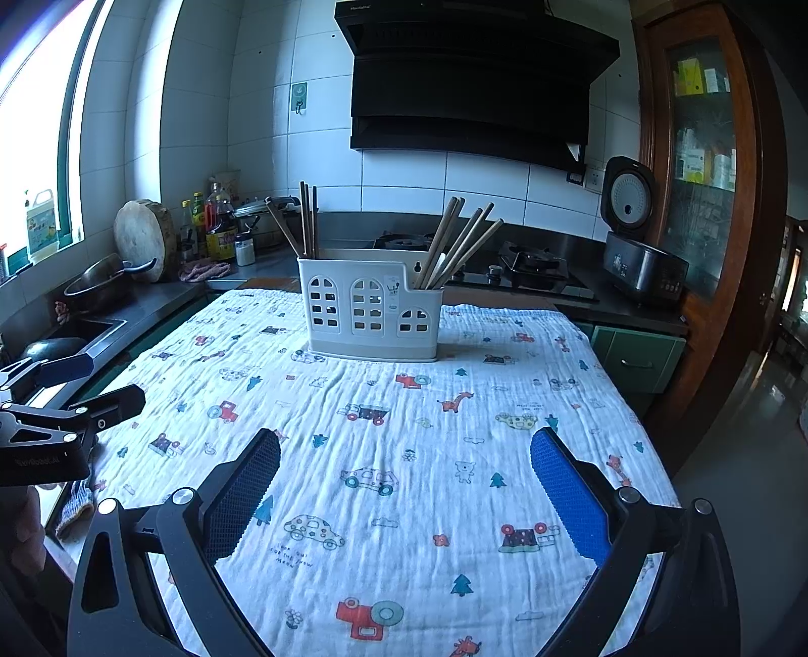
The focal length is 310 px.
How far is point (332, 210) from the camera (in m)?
1.185
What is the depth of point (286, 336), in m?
0.489
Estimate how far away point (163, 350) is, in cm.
42.8
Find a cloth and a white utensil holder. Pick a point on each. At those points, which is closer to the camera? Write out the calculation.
Cloth: pixel (192, 272), depth ≈ 78.2 cm
White utensil holder: pixel (366, 311), depth ≈ 40.6 cm
Compare the depths: 40.6 < 78.2
Closer: white utensil holder
